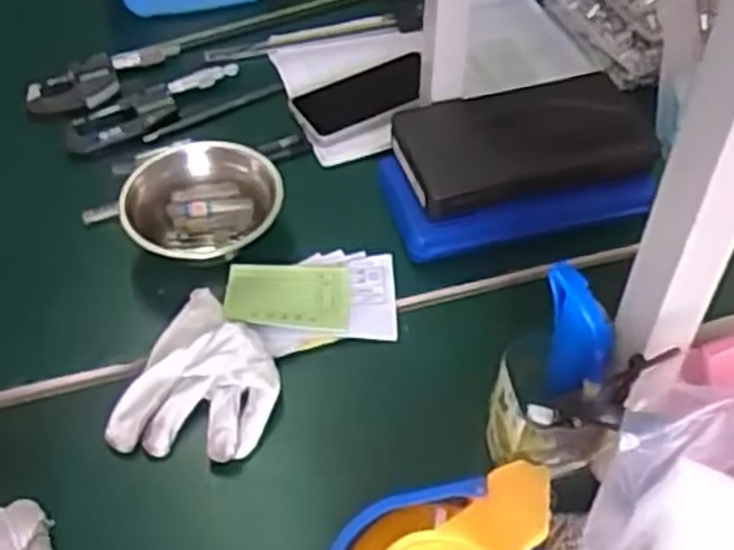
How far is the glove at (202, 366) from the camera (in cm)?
62.5
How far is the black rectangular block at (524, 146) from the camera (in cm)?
72.0
